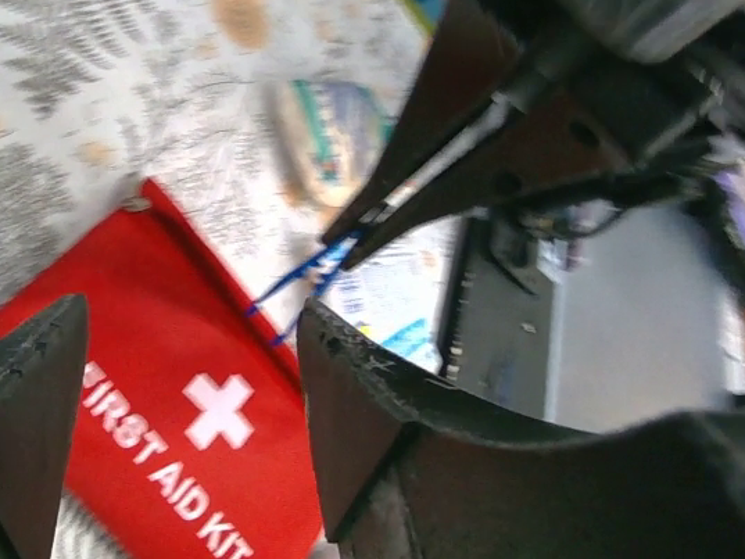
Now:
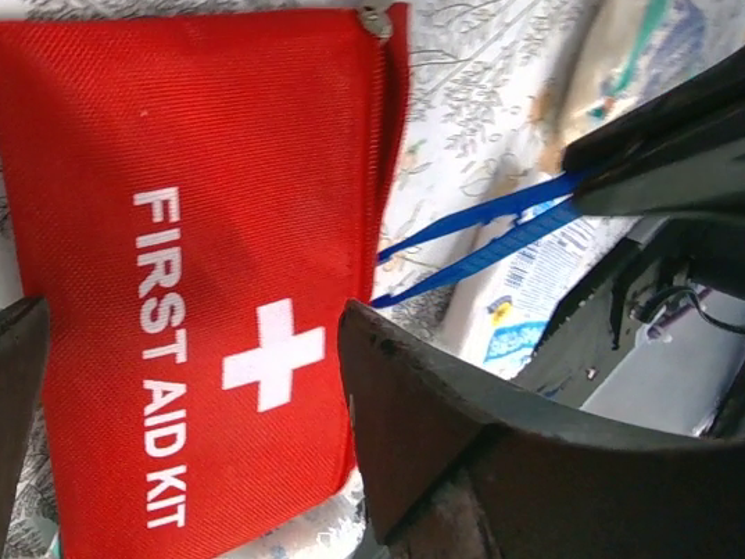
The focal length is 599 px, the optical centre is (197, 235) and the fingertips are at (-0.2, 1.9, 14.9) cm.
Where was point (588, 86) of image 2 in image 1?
[305, 166]
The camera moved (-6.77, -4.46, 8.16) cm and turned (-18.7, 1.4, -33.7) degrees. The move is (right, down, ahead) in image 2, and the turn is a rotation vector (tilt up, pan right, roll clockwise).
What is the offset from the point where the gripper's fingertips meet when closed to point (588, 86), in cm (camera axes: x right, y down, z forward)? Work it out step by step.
Same point in image 1: (305, 166)
Lens distortion: small
Corrected for the turn = (305, 166) rotated by (18.7, -1.4, 33.7) degrees = (378, 42)
Shift in x = 378 - 588 = -210 px
Pixels from centre = 378 - 197 = 181 px
Depth = (focal length · move right - pixels from centre · move ahead) / shift = (599 · (-6.77) - 181 · 8.16) / (-210) = (-4055.23 - 1476.96) / (-210) = -5532.19 / (-210) = 26.3 cm
Right of the camera ≈ 17.4 cm
Down from the camera ≈ -6.6 cm
Offset = (right, down, depth) - fingertips = (17.4, -6.6, 26.3) - (-0.2, 1.9, 14.9) = (17.6, -8.5, 11.4) cm
If I closed now, would that point be between the fingertips? no
